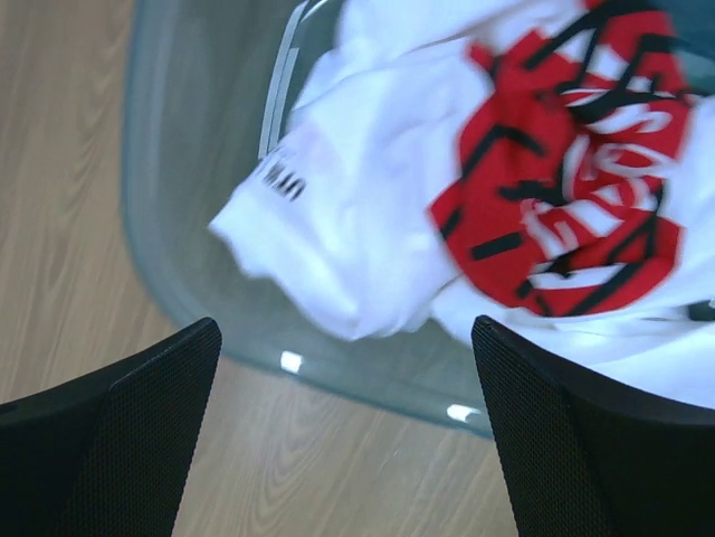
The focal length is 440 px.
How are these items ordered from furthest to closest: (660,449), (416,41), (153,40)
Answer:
(153,40)
(416,41)
(660,449)

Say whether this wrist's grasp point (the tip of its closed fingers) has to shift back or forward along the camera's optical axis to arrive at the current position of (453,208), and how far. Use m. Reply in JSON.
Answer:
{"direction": "forward", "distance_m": 0.048}

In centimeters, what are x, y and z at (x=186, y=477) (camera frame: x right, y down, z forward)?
(-4.9, 5.8, 12.2)

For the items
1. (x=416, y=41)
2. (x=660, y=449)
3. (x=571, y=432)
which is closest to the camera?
(x=660, y=449)

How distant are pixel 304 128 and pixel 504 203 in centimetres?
10.6

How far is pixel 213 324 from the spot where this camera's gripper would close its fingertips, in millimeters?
44

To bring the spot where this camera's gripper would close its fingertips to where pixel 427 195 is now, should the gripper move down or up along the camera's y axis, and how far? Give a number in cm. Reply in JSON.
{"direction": "up", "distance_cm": 5.5}

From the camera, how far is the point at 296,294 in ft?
0.789

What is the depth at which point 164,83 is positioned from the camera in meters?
0.281

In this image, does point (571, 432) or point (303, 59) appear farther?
point (303, 59)

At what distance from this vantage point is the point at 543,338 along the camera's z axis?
9.63 inches

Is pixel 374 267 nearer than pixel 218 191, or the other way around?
pixel 374 267

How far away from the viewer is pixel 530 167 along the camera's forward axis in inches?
7.49

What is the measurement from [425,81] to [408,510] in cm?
27.4

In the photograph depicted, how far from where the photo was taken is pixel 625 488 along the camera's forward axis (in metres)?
0.064

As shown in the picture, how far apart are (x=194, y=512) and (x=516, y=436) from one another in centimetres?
31.0

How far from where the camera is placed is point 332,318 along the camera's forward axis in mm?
235

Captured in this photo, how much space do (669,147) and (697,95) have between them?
3.7 cm

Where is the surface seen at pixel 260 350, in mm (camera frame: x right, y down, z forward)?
(-68, 55, 300)

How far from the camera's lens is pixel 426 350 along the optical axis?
11.15 inches

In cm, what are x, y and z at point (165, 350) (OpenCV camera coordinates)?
(-5.1, 2.1, 11.4)

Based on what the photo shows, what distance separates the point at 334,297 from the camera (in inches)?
9.30

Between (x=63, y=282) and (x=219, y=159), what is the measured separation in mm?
152

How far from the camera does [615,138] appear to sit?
194 millimetres

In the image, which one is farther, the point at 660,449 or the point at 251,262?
the point at 251,262

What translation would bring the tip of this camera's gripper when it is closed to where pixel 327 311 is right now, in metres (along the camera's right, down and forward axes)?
(-0.012, 0.002, 0.087)

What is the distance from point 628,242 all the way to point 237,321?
0.768ft
